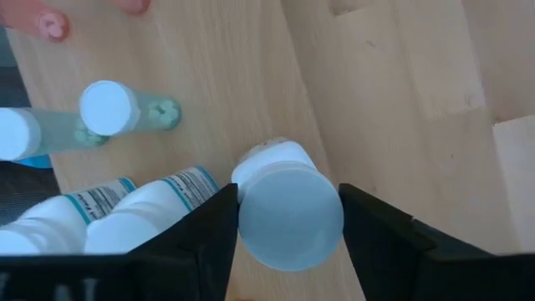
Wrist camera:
<question>For a two-finger grasp, how wide is the pale greenish bottle near 121,109 in centimeters?</question>
<answer>2.2 centimeters</answer>
<question>i need the depth for the pale greenish bottle near 121,109
(a) 6.3 centimeters
(b) 26.4 centimeters
(c) 54.0 centimeters
(d) 12.9 centimeters</question>
<answer>(d)</answer>
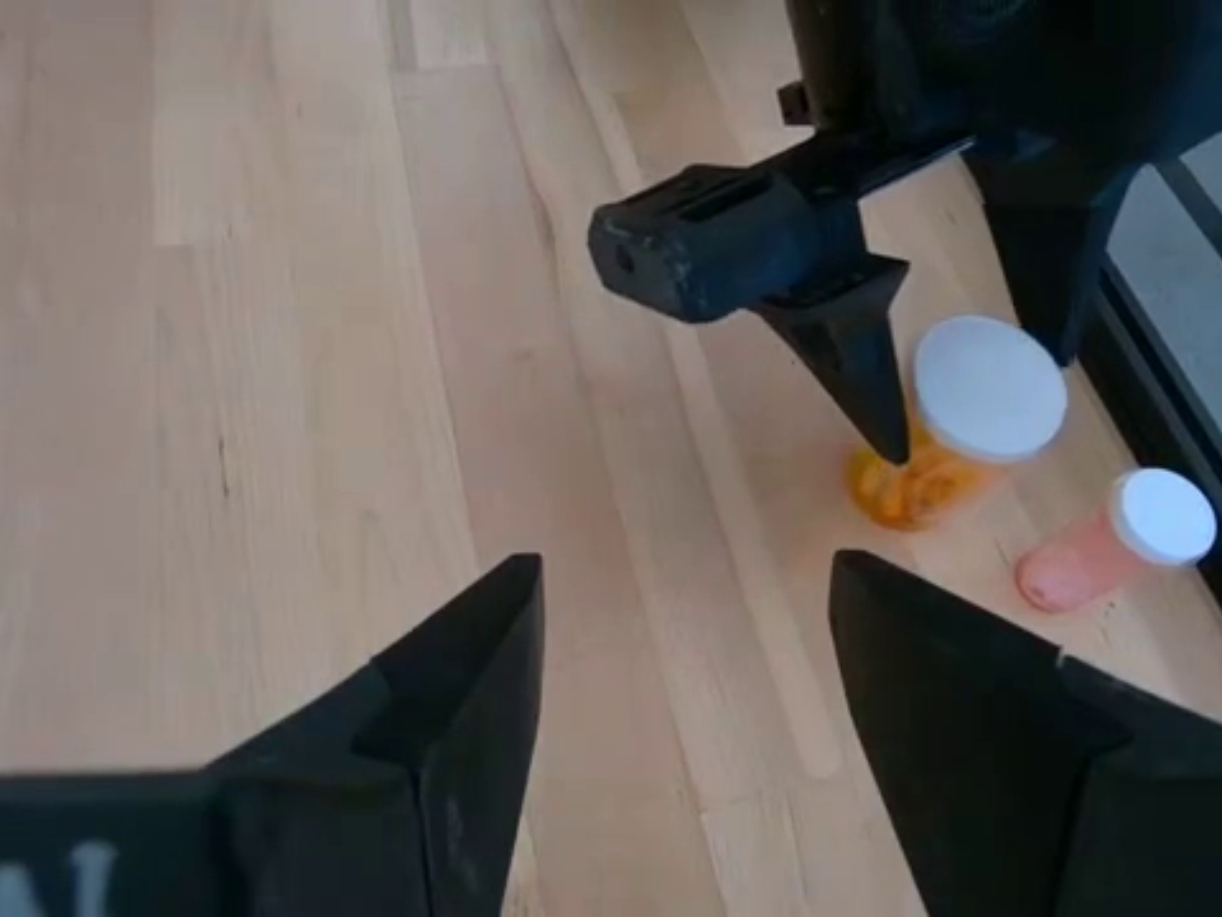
<question>For a two-finger grasp, how wide is the white cap near 991,390?
(a) 2.1 centimeters
(b) 3.0 centimeters
(c) 5.9 centimeters
(d) 4.2 centimeters</question>
<answer>(d)</answer>
<question>i need the depth for the white cap near 991,390
(a) 44.9 centimeters
(b) 11.6 centimeters
(c) 22.8 centimeters</question>
<answer>(c)</answer>
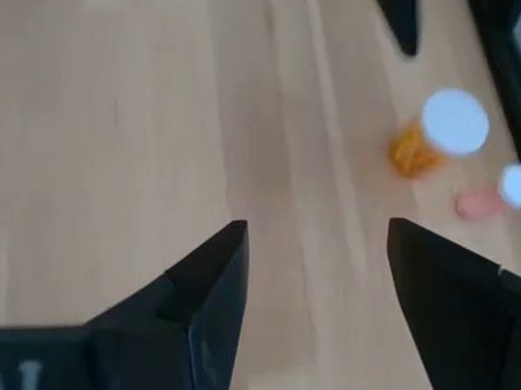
<question>i need the depth for the white cap near 453,113
(a) 40.3 centimeters
(b) 25.7 centimeters</question>
<answer>(b)</answer>
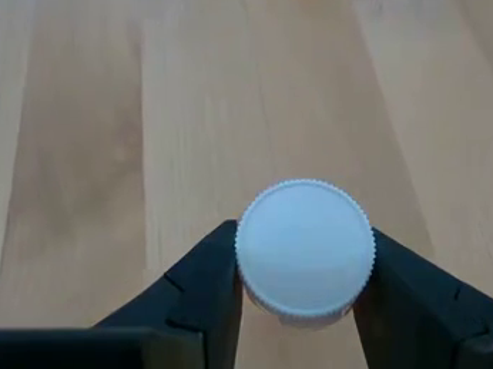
<question>i need the depth for the white cap
(a) 8.7 centimeters
(b) 19.0 centimeters
(c) 12.9 centimeters</question>
<answer>(a)</answer>
